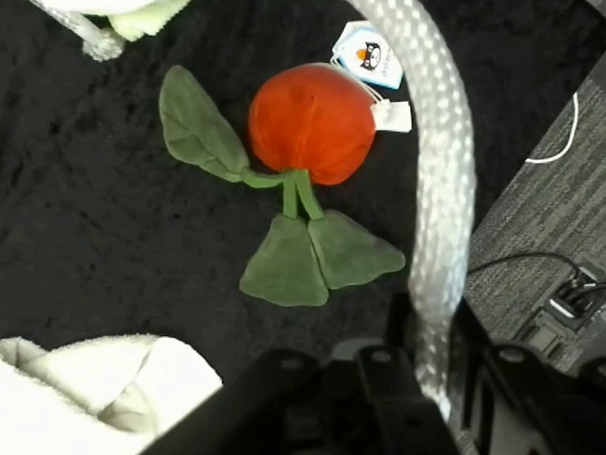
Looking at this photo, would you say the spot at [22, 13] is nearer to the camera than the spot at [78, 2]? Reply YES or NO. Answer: NO
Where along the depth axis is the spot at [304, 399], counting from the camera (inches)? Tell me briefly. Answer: About 4.5 inches.
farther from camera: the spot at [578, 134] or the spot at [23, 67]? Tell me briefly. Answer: Looks like the spot at [578, 134].
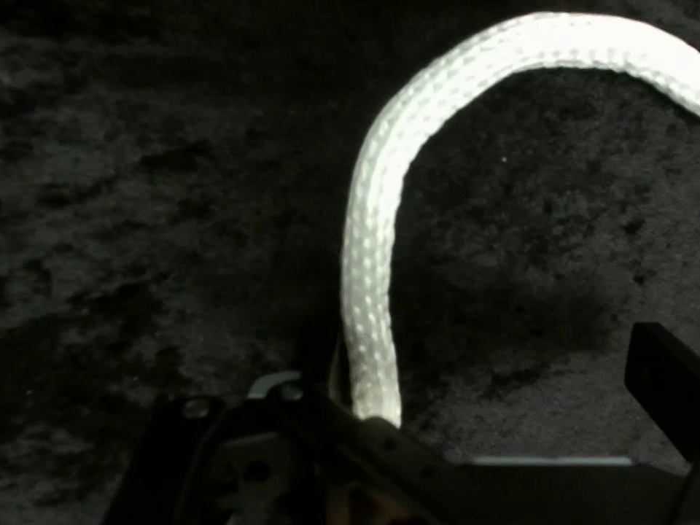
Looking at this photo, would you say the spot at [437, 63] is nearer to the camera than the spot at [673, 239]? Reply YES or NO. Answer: YES
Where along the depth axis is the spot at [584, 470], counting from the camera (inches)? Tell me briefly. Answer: About 3.6 inches.
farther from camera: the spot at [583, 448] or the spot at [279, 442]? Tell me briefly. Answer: Looks like the spot at [583, 448].
